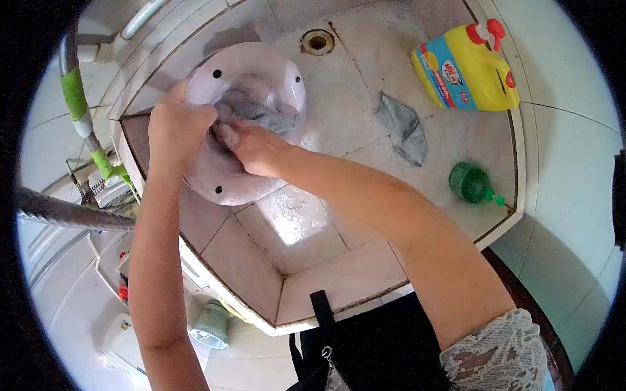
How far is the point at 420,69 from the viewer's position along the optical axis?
0.316 metres

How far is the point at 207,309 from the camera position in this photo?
1093 mm

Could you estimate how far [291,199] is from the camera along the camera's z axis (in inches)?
17.35

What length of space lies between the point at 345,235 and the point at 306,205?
121 mm

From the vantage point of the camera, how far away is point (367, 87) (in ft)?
1.169

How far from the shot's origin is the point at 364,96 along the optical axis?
364 mm

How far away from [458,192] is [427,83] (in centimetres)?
26.3

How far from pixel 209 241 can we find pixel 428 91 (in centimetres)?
54.9

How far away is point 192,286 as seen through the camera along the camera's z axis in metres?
1.168

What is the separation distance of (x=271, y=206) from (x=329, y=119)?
230 mm

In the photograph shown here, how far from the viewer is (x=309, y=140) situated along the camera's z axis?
403 millimetres

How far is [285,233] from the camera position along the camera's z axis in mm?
473

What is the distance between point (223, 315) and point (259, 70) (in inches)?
56.04

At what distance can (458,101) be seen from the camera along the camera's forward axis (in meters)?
0.275

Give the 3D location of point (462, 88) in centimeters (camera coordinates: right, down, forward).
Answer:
(23.9, -19.4, 24.1)

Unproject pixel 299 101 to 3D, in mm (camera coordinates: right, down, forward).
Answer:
(-42, -172, 316)

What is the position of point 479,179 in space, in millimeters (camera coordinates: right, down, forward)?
(354, -49, 352)
